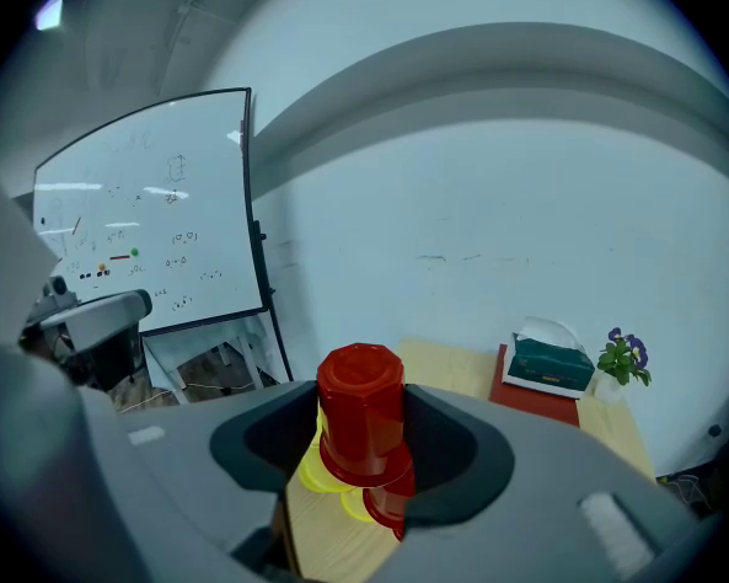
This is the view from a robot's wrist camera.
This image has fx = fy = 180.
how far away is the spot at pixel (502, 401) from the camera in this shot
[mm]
245
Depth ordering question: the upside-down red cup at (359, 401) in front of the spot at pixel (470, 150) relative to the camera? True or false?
True.
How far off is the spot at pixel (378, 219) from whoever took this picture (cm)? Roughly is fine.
52
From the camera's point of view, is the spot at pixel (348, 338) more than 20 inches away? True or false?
True.
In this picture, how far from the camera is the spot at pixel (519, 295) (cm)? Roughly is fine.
37
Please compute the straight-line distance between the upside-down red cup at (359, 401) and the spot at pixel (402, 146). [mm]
572
